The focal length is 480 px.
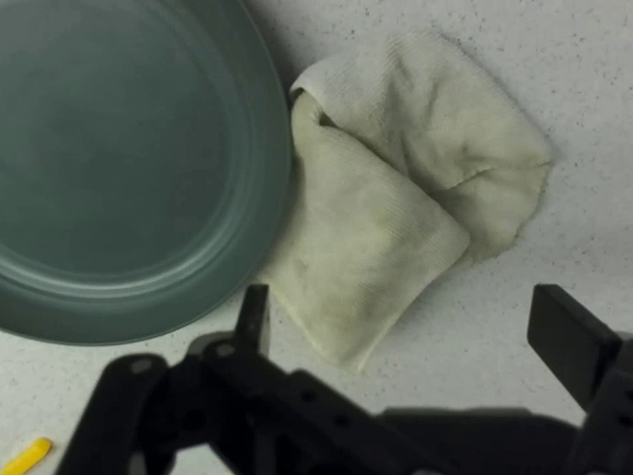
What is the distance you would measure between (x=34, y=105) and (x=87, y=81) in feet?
0.114

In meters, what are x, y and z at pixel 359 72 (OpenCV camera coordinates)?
(0.021, -0.081, 0.239)

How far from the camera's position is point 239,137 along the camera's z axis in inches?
10.87

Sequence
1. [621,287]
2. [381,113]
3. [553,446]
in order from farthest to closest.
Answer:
[621,287]
[381,113]
[553,446]

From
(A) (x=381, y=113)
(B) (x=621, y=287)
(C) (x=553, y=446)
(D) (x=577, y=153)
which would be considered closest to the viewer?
(C) (x=553, y=446)

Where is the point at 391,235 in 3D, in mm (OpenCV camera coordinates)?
(40, -1, 261)

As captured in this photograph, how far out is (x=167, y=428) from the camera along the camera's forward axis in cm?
10.9

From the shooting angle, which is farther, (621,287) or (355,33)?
(621,287)

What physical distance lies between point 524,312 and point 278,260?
0.179m

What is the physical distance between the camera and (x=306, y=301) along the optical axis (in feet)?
0.964

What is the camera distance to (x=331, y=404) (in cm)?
8.9

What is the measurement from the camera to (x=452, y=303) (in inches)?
13.29

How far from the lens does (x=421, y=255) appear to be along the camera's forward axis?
0.915ft

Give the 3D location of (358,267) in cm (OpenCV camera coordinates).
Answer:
(2.3, 1.7, 27.2)

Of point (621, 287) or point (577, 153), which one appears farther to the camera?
point (621, 287)

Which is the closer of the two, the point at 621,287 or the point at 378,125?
the point at 378,125

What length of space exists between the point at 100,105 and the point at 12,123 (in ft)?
0.171

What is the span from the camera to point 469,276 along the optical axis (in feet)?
1.079

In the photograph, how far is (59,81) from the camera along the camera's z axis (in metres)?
0.263

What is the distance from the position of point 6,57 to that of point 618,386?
30.4 centimetres

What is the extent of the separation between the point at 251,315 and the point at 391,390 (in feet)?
0.876

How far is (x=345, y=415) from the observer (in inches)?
3.41

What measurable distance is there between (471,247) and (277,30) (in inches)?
6.86
